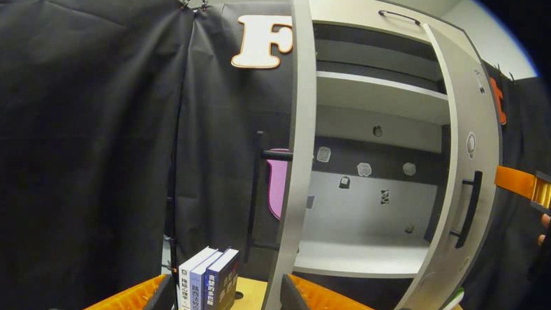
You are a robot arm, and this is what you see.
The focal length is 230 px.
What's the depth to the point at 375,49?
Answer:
0.509 m
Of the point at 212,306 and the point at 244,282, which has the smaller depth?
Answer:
The point at 212,306
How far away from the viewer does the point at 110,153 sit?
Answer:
0.462 m
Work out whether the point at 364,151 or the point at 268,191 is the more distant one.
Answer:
The point at 268,191
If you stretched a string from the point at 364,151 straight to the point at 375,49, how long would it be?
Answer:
0.340 m
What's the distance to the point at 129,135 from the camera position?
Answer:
0.530 m
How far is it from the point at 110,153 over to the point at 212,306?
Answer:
0.576 m
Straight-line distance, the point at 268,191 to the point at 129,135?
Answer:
0.509 m
